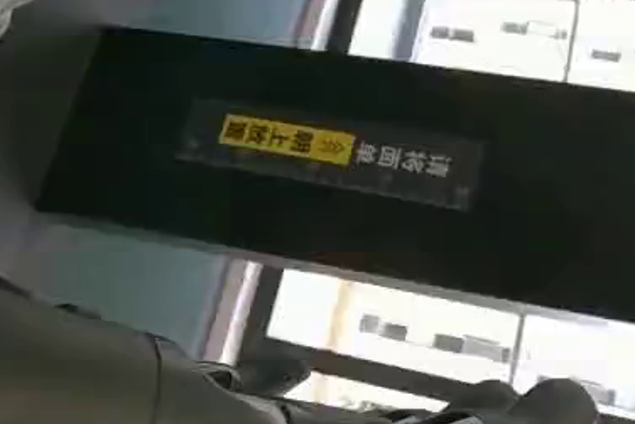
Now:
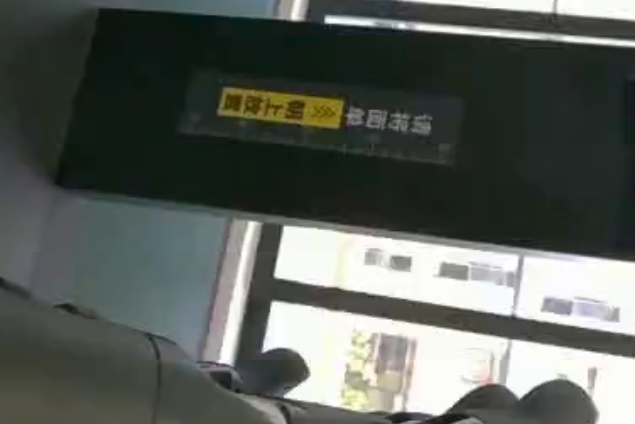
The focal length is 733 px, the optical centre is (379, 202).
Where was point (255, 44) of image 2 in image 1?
[267, 70]
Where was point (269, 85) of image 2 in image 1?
[277, 115]
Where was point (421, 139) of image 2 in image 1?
[436, 181]
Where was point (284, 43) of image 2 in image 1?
[298, 70]
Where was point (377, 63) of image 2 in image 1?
[392, 98]
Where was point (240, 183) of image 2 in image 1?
[235, 216]
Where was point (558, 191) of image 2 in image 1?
[580, 245]
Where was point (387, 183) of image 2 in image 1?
[395, 225]
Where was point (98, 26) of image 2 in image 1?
[101, 44]
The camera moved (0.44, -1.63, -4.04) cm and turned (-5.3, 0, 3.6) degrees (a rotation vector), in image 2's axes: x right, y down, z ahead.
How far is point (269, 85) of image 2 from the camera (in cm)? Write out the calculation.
Match in image 1: (277, 115)
Lens distortion: small
With the camera's turn undone = (277, 115) rotated by (5.3, 0, -3.6) degrees = (268, 52)
Parallax in y = 52 - 85 = -33 px
Pixels from centre = 52 - 202 = -150 px
Depth = (focal length · move down - pixels from centre · move ahead) / parallax = (733 · (-1.63) - (-150) · (-4.04)) / (-33) = (-1194.79 - 606) / (-33) = -1800.79 / (-33) = 54.6 cm
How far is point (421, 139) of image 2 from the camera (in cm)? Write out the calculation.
Match in image 1: (436, 181)
Lens distortion: small
With the camera's turn undone = (436, 181) rotated by (5.3, 0, -3.6) degrees = (433, 109)
Parallax in y = 109 - 139 = -30 px
Pixels from centre = 109 - 202 = -93 px
Depth = (focal length · move down - pixels from centre · move ahead) / parallax = (733 · (-1.63) - (-93) · (-4.04)) / (-30) = (-1194.79 - 375.72) / (-30) = -1570.51 / (-30) = 52.4 cm
